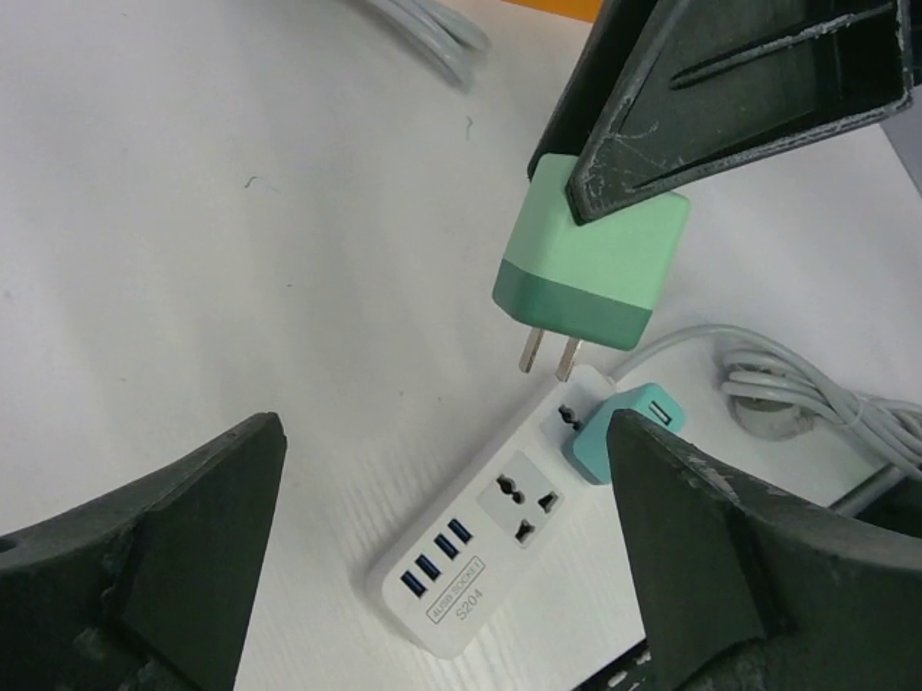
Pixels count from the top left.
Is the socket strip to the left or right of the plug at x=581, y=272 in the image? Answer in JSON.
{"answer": "left"}

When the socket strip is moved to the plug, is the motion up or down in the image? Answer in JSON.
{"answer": "up"}

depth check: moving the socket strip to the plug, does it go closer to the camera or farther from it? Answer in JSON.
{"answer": "closer"}

